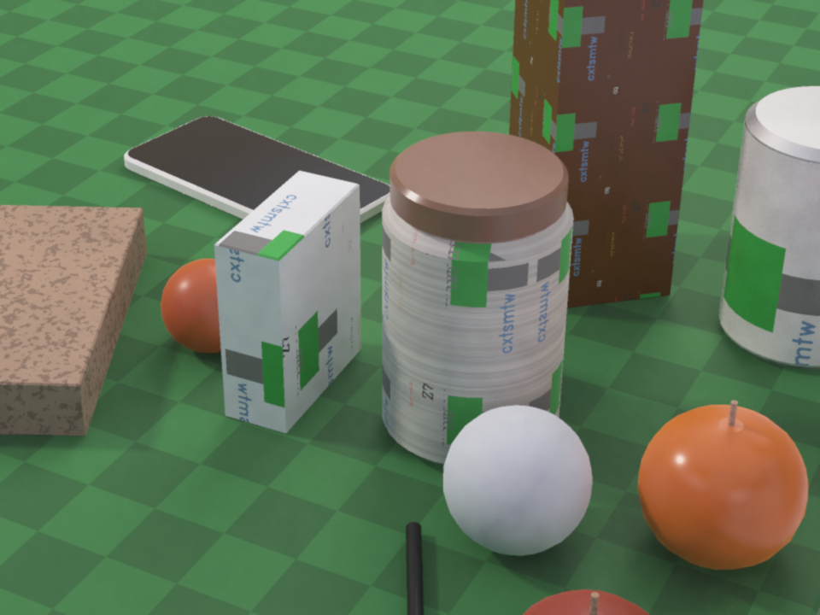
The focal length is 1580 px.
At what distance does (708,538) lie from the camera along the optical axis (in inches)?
22.54

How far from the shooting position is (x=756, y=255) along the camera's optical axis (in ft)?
2.288

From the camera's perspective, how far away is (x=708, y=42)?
103.8 centimetres

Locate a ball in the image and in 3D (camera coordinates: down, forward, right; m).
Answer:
(517, 480), at (0.063, 0.573, 0.039)

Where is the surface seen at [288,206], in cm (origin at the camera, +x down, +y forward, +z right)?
(-4.2, 66.2, -5.1)

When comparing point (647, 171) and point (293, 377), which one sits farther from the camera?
point (647, 171)

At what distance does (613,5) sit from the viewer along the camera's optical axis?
0.679 metres

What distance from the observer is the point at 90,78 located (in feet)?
3.218

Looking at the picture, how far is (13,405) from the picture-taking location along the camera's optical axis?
2.167ft

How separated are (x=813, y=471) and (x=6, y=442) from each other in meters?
0.337

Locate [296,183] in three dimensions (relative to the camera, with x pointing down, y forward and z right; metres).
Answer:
(-0.054, 0.680, -0.049)

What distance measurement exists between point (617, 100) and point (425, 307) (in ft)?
0.516

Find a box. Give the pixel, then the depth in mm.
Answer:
[289, 299], 643 mm

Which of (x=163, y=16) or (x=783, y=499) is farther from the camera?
(x=163, y=16)

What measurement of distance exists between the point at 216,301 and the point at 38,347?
7.9 centimetres

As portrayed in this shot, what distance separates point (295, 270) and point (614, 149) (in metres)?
0.169

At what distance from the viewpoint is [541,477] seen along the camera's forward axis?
57.4 cm

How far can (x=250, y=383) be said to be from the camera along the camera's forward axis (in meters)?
0.665

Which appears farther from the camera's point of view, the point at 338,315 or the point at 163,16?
the point at 163,16
